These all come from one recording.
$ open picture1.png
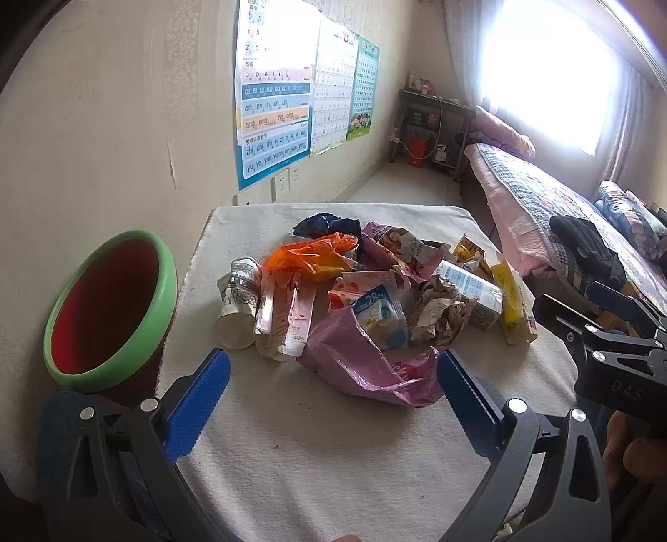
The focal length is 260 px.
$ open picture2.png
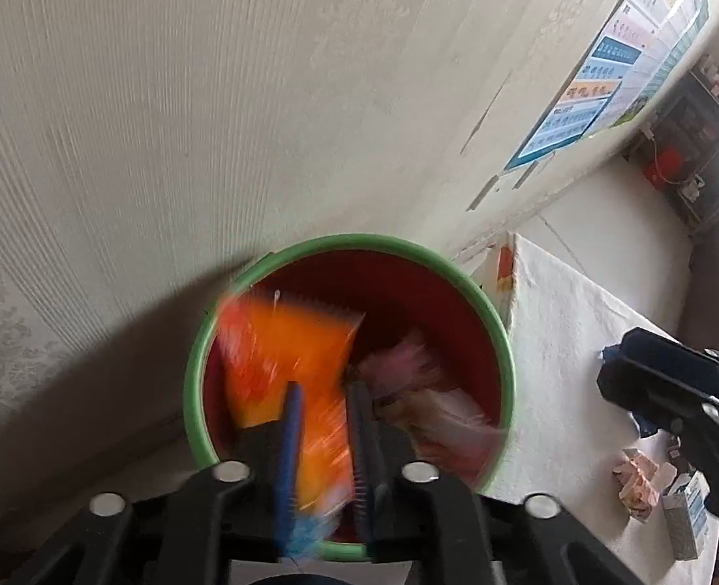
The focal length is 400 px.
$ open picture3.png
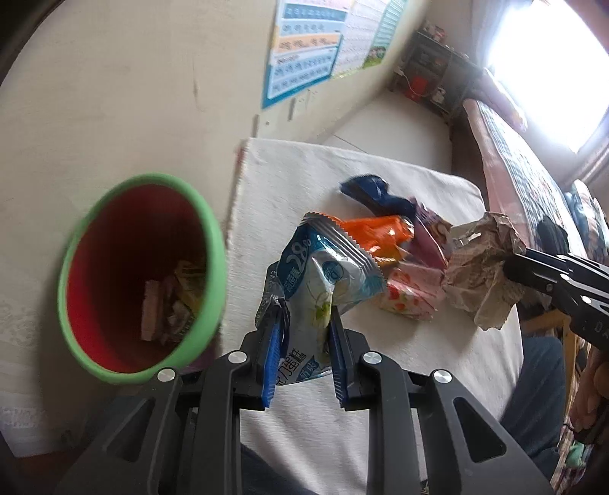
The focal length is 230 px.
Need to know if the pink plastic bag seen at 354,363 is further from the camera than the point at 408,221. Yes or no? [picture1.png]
no
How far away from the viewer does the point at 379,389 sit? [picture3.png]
2.4 inches
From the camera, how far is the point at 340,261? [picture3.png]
4.3 inches
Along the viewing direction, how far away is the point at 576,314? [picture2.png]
16.4 inches
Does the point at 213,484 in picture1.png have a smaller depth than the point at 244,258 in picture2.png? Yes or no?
yes
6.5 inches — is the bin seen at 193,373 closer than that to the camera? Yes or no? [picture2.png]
no
